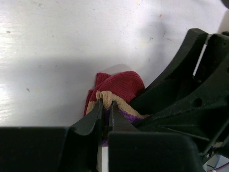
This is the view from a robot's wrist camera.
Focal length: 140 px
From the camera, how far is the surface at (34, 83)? About 0.132 meters.
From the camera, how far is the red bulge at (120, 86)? About 0.164 meters.
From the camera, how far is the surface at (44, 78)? About 0.136 meters.
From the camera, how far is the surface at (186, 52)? About 0.136 meters.
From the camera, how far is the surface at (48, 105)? About 0.142 meters.
